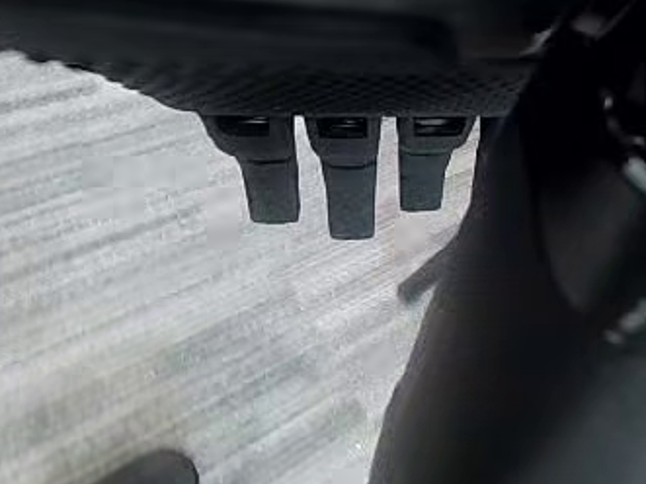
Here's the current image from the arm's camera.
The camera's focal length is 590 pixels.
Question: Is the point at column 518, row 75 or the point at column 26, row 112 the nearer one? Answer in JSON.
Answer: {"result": "point at column 518, row 75"}

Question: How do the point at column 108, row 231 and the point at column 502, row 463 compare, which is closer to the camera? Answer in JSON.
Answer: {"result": "point at column 502, row 463"}

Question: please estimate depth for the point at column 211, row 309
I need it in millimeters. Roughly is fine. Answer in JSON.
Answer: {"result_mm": 617}

